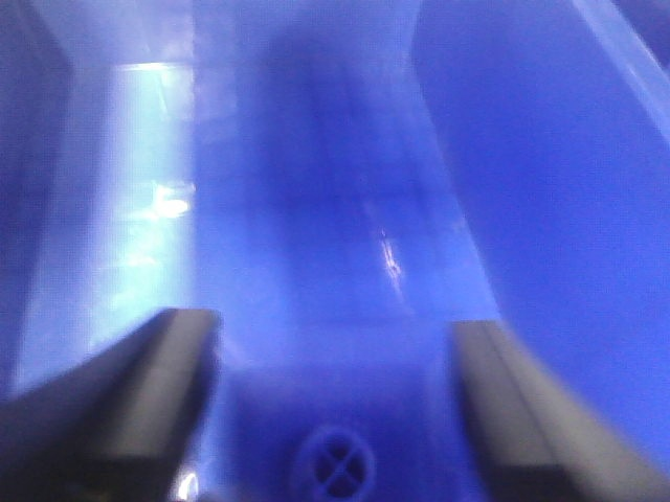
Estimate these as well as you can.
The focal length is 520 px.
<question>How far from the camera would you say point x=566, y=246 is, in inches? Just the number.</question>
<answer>10.0</answer>
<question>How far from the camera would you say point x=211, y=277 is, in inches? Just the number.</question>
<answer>12.9</answer>
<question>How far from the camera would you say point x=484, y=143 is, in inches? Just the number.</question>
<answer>12.9</answer>
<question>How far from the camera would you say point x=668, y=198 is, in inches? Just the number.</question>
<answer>7.6</answer>
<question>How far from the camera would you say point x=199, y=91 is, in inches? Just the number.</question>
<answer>16.4</answer>
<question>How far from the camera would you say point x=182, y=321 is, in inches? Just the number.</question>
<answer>4.1</answer>
